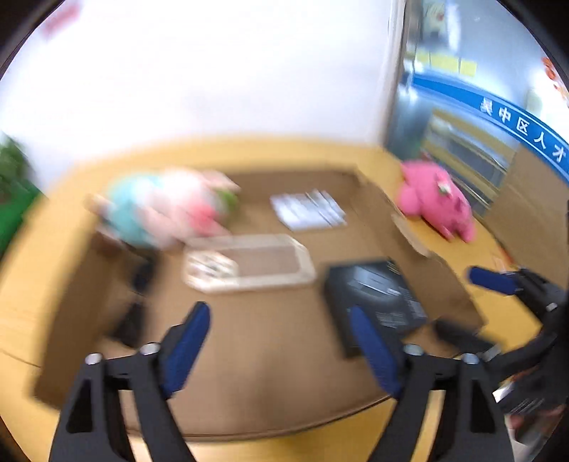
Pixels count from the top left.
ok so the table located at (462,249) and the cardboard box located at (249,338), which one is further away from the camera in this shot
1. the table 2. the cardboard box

1.

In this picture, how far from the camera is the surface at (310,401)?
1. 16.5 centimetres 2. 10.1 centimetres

1.

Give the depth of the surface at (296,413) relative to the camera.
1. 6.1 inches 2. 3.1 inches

1.

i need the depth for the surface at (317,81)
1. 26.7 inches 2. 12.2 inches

1.

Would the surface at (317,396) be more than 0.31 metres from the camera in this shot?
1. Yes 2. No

2.

